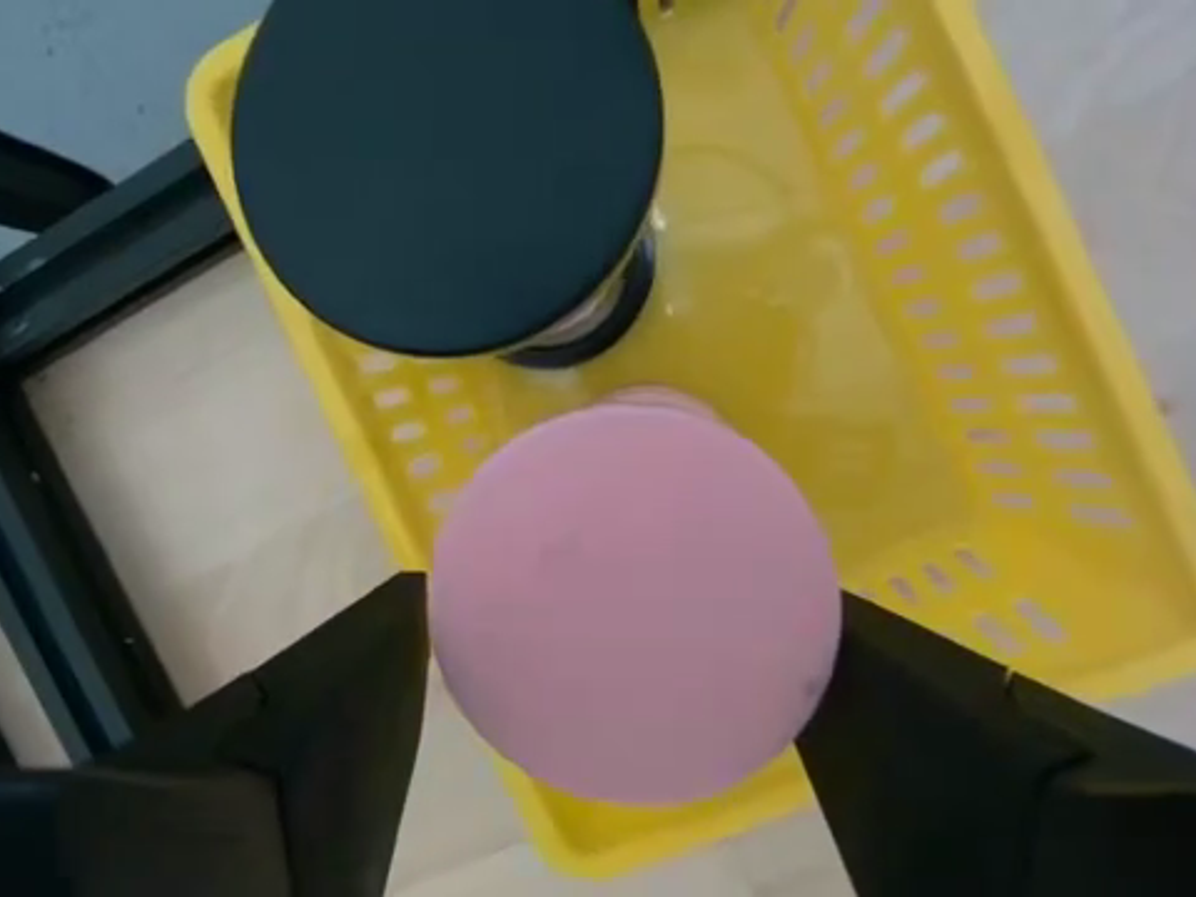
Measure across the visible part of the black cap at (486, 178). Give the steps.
Actual span ~ 4.0 cm
Endpoints: (237, 178), (656, 178)
Apparent span = 656 - 237 = 419 px
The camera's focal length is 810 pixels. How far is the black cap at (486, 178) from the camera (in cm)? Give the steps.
Distance = focal length * actual span / apparent span = 810 * 4.0 / 419 = 7.7 cm
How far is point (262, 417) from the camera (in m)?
0.193
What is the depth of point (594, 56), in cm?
7.3
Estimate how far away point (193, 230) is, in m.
0.180
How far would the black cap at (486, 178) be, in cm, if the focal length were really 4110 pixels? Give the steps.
Distance = focal length * actual span / apparent span = 4110 * 4.0 / 419 = 39.2 cm
